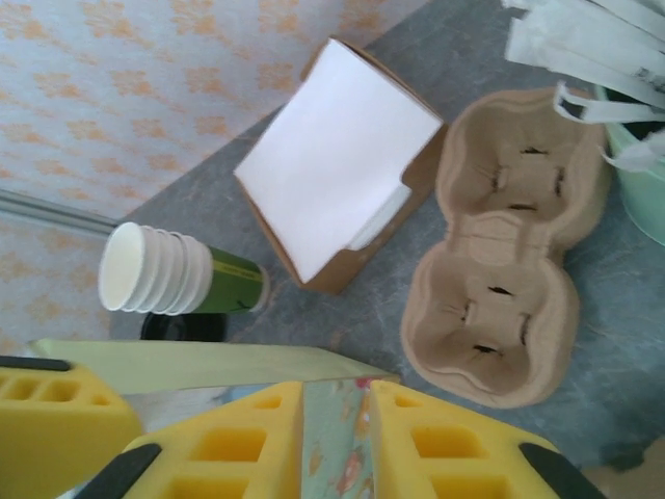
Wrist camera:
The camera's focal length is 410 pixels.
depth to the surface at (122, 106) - 0.572m.
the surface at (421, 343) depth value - 0.297m.
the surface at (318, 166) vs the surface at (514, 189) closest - The surface at (514, 189).
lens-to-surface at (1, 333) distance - 0.705m.
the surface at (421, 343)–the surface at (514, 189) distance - 0.137m.
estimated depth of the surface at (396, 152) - 0.372m.
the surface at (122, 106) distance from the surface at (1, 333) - 0.470m.
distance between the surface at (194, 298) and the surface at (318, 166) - 0.191m.
